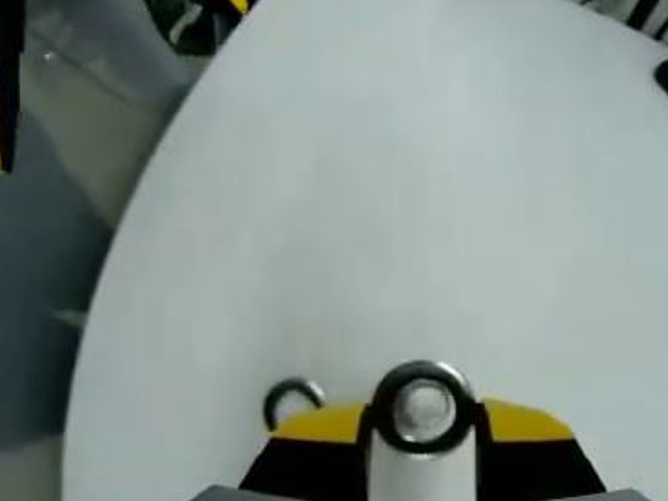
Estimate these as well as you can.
**Question:** Where along the depth axis is the surface at (402, 218), counting from the camera, in centimeters? Roughly is fine.
**Answer:** 23

**Question:** Depth estimate for the surface at (667, 271), please. Report lengths in centimeters. Roughly is fine.
**Answer:** 20

**Question:** what is distance of the surface at (585, 440) to the camera
Report lengths in centimeters. Roughly is fine.
**Answer:** 17

